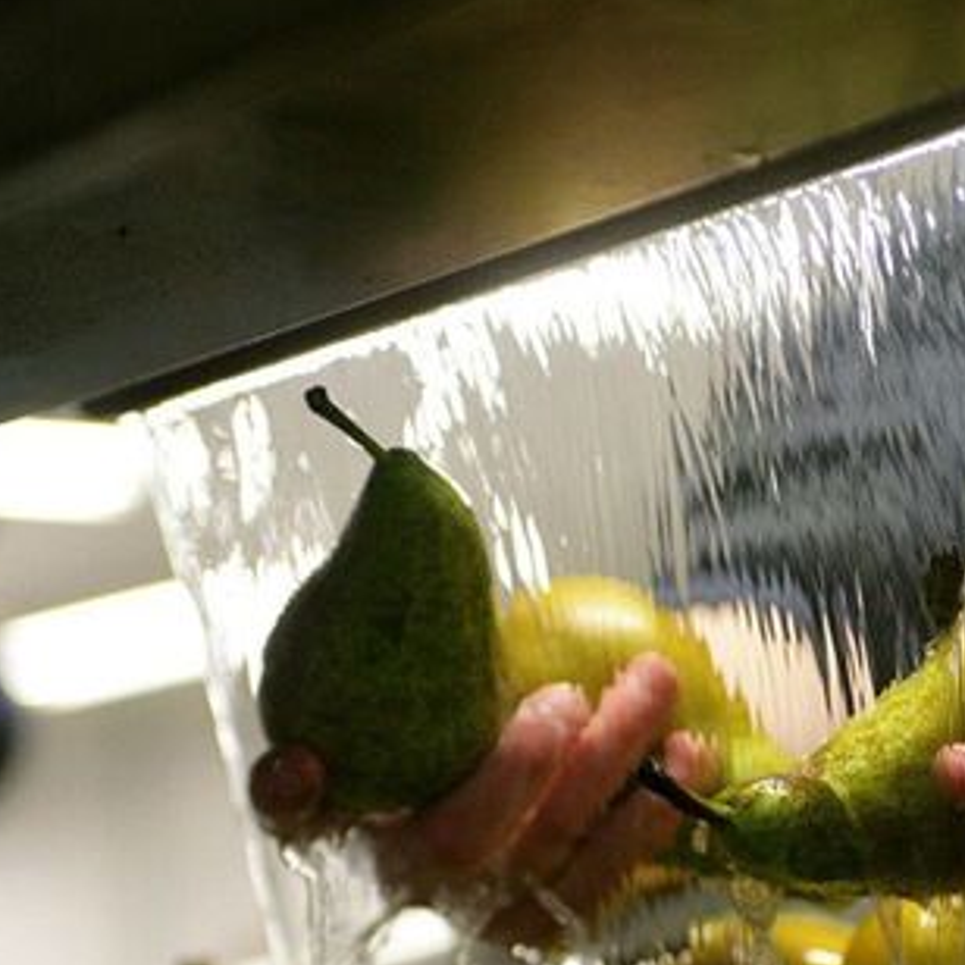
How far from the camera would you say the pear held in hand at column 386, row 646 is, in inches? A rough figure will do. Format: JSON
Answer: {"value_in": 32}
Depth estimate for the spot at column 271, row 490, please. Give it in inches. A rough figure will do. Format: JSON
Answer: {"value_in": 36}
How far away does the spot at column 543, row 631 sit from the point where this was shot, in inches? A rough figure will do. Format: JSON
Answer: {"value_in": 33}
